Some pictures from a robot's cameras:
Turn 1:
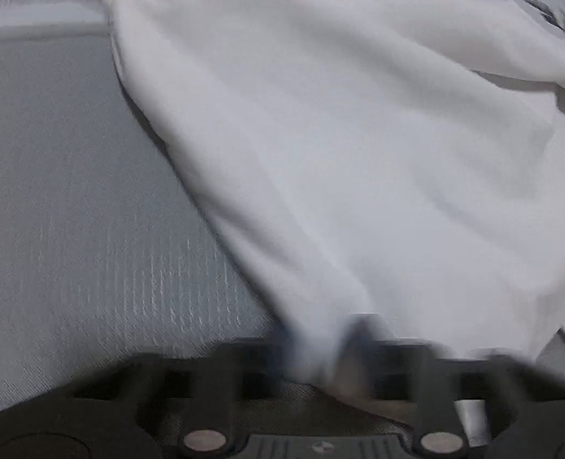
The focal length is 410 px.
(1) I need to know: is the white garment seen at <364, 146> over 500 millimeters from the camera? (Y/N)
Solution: N.
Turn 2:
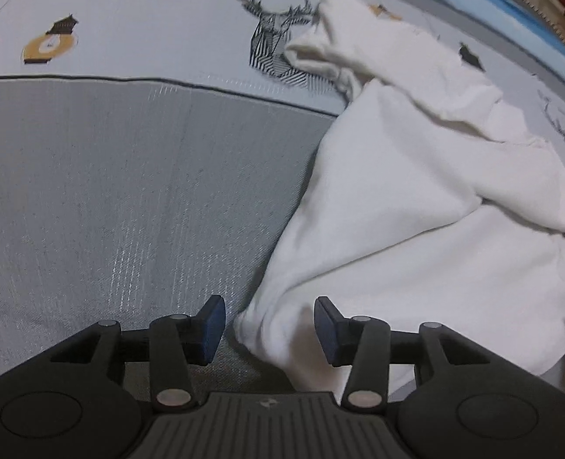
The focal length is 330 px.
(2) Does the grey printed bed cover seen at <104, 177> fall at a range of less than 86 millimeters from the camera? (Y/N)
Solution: N.
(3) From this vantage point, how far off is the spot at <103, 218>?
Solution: Roughly 198 millimeters.
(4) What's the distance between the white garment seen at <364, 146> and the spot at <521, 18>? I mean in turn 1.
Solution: Roughly 190 millimeters.
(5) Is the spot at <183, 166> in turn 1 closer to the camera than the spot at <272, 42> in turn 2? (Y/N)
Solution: Y.
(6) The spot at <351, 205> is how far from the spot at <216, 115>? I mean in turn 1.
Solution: Roughly 77 millimeters.
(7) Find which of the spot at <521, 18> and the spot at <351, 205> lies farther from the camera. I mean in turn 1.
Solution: The spot at <521, 18>.
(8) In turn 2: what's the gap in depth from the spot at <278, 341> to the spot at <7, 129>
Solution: Roughly 30 millimeters.
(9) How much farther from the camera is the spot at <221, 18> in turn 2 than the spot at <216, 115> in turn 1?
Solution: 109 millimeters.
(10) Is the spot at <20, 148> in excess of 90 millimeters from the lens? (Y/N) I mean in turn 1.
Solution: Y.
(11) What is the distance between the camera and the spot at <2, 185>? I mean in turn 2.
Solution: Roughly 180 millimeters.
